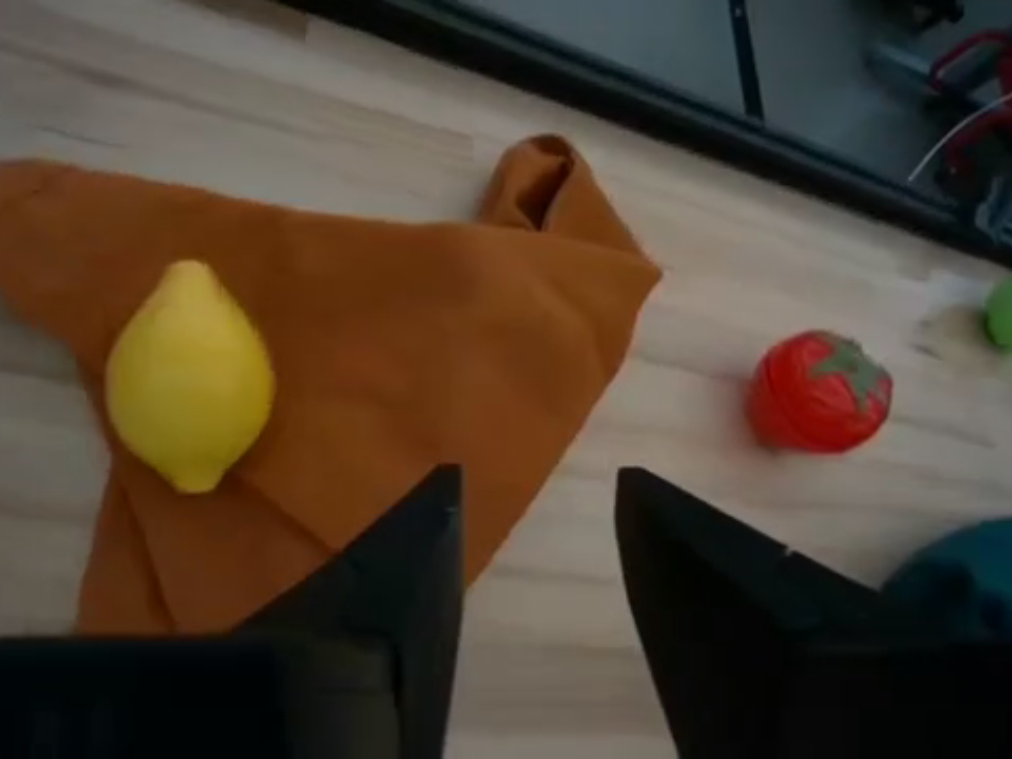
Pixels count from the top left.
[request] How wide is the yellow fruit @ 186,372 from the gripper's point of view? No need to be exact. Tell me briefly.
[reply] Measured across, the yellow fruit @ 186,372 comes to 4 cm.
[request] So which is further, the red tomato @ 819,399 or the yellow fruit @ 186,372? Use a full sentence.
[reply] Of the red tomato @ 819,399 and the yellow fruit @ 186,372, the one sitting further away is the red tomato.
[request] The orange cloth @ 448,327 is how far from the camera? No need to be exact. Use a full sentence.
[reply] Relative to the camera, the orange cloth @ 448,327 sits at a depth of 21 cm.
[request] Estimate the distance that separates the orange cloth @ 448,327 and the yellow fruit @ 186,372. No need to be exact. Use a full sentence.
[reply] The straight-line distance between the orange cloth @ 448,327 and the yellow fruit @ 186,372 is 8 cm.
